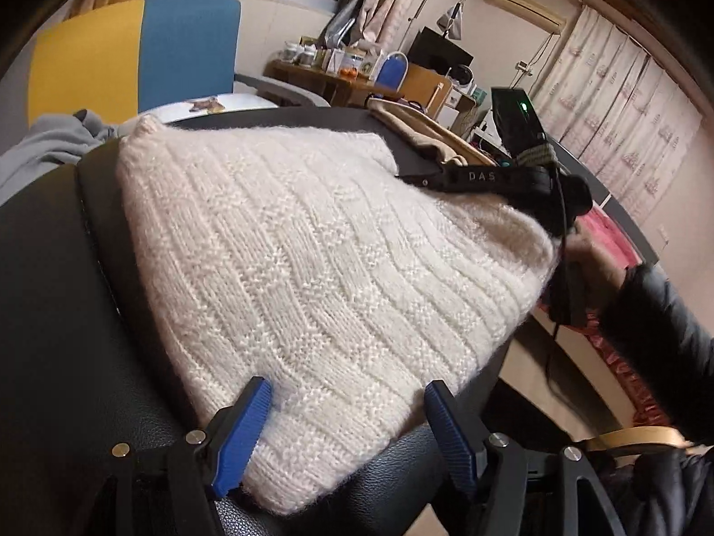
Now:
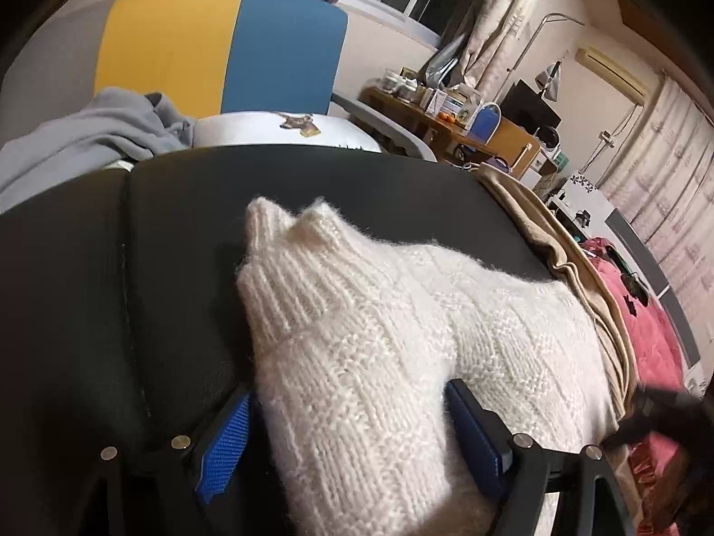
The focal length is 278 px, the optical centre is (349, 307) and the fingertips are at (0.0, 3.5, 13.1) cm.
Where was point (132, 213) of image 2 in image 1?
[87, 194]
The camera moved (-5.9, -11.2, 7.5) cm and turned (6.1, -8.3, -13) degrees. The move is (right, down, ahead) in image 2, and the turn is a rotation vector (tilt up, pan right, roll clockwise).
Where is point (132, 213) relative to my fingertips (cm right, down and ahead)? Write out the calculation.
Match in image 1: (87, 194)
Lens distortion: too large to triangulate
Depth: about 17.9 cm
Right of the camera: about -19.2 cm
Down from the camera: about -8.3 cm
Offset = (right, down, depth) - fingertips = (-19.2, -8.3, 17.9) - (0.0, 3.5, 13.1) = (-19.2, -11.8, 4.8) cm
Between the fingers? no
